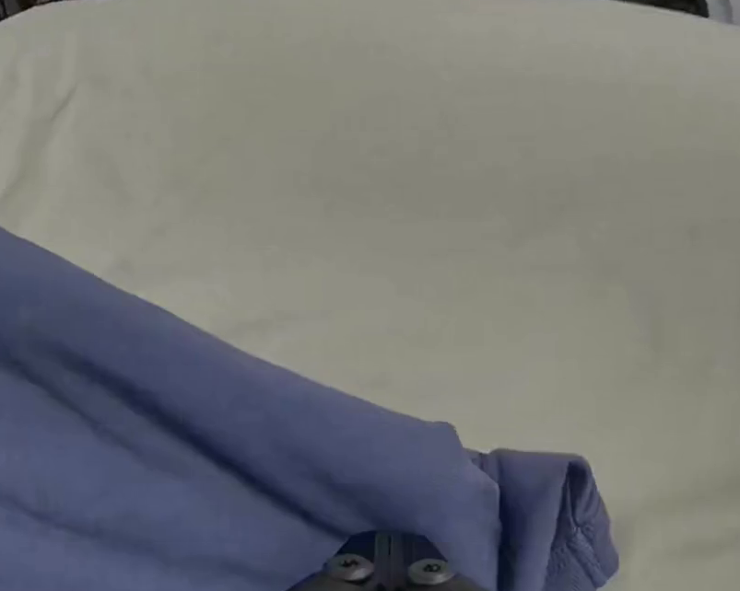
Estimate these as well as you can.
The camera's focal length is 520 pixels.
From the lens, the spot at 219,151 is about 11.3 inches away.
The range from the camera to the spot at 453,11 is 22.5 inches.
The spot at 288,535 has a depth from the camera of 6.8 inches.
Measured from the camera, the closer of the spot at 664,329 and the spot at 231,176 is the spot at 664,329.
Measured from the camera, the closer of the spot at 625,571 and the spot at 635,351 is the spot at 625,571.
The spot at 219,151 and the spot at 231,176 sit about 1.3 inches from each other.
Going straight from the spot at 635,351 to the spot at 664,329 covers 0.8 inches.
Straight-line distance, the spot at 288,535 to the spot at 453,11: 23.7 inches.
